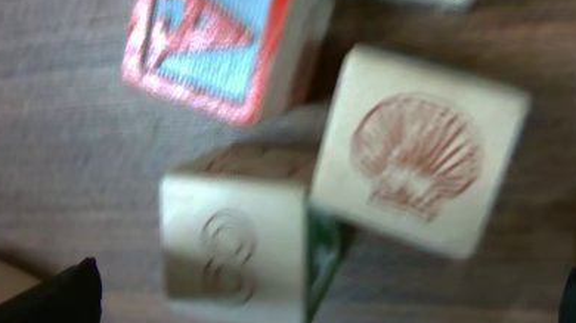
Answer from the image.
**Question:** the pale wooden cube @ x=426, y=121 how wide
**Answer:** roughly 30 mm

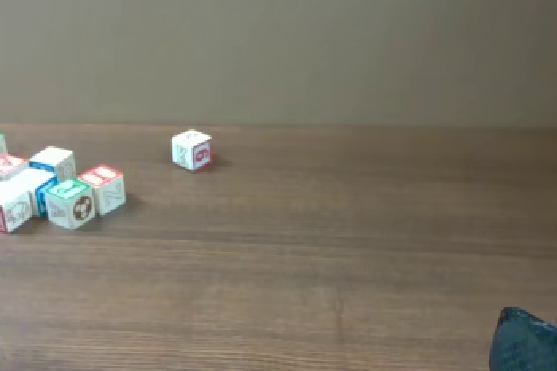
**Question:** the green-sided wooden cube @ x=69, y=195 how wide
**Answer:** roughly 38 mm

